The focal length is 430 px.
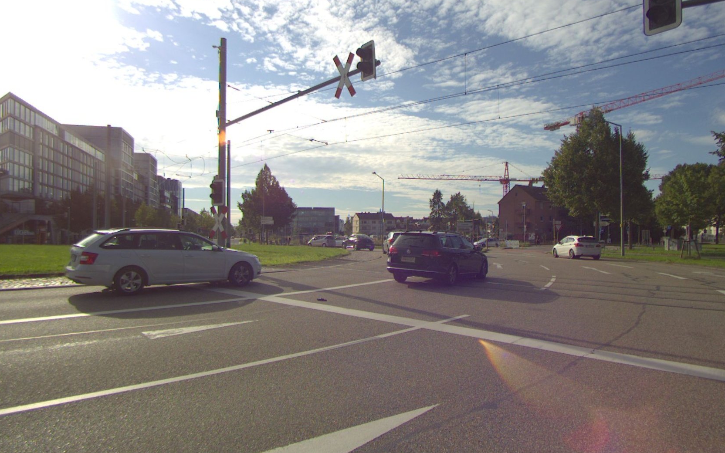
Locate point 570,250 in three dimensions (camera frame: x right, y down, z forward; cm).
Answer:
(1409, 154, 2963)

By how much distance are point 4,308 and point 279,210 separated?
71.5 metres

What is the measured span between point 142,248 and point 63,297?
69.8 inches

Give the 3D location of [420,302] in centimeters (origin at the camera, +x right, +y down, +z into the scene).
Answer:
(117, 149, 874)

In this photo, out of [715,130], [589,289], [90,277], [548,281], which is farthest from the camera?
[715,130]

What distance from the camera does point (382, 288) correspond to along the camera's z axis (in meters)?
10.5

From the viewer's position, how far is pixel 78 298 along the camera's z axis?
8650 mm

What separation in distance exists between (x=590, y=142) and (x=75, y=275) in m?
37.7

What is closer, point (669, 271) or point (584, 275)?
point (584, 275)

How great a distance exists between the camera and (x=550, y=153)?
38.7m

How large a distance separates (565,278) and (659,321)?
653cm

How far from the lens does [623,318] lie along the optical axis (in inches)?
305

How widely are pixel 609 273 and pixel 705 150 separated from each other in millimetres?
11339

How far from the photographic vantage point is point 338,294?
9573mm

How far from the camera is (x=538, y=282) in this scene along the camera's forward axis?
1271 centimetres

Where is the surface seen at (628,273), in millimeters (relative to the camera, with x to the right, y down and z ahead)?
(9600, 1631, 15909)

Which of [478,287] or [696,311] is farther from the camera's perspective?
[478,287]

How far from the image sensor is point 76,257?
8.75 m

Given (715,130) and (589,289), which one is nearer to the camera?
(589,289)

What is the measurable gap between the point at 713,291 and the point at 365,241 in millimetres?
28120

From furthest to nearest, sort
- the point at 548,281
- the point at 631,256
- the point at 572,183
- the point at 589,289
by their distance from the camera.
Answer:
1. the point at 572,183
2. the point at 631,256
3. the point at 548,281
4. the point at 589,289

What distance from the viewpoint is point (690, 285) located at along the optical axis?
1259 cm

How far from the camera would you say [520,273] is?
1492 cm
